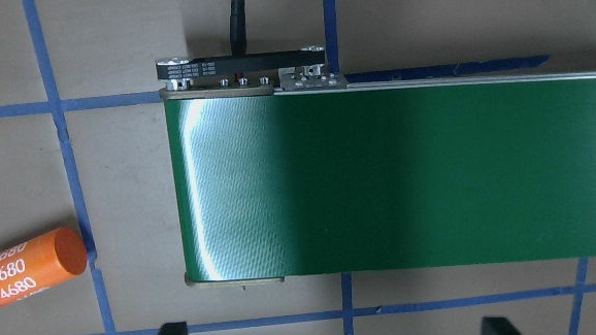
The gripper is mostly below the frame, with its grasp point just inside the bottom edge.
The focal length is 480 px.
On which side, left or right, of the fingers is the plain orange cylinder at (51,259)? Left
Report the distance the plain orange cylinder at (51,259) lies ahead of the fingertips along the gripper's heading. Roughly 9.6 inches
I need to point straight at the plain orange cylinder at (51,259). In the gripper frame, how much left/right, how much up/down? Left by 8.8 inches / down by 2.3 inches
